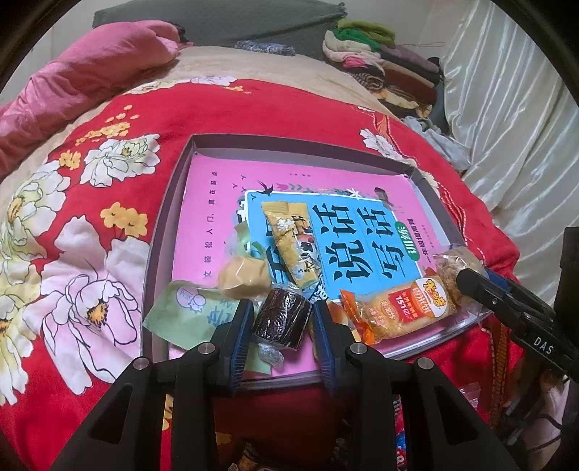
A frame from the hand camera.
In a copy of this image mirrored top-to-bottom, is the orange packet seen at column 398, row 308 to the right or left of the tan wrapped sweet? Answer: right
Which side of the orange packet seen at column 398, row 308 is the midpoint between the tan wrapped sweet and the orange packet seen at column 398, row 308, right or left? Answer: left
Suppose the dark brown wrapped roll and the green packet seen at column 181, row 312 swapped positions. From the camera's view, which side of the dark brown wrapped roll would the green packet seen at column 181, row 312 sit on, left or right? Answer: right
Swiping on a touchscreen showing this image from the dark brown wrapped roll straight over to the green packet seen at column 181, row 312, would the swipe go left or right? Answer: left
